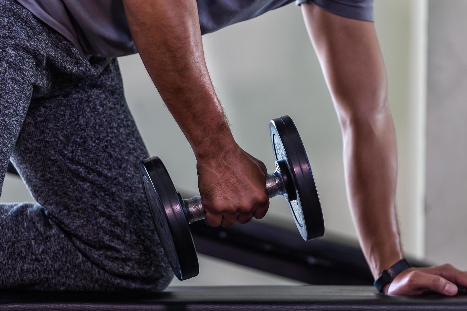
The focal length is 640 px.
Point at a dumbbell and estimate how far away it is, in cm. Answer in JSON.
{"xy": [193, 210], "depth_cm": 92.3}
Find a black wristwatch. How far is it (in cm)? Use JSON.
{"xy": [391, 274], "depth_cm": 110.3}
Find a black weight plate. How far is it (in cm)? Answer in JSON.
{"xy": [169, 218], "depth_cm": 87.4}
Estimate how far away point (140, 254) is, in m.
1.08
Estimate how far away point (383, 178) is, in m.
1.21
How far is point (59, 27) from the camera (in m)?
0.96
